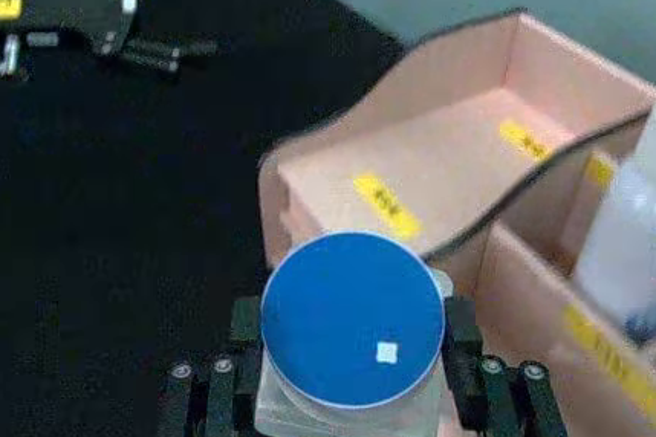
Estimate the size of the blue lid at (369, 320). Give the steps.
Real span ≈ 4.6 cm
Edges: (262, 320), (444, 320)
Apparent span = 444 - 262 = 182 px
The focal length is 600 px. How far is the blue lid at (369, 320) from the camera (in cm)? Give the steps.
Depth = focal length × real span / apparent span = 600 × 4.6 / 182 = 15.2 cm
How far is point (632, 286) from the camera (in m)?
0.230
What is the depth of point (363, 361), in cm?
14.8
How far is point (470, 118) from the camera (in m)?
0.381
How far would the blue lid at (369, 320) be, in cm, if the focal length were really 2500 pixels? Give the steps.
Depth = focal length × real span / apparent span = 2500 × 4.6 / 182 = 63.2 cm
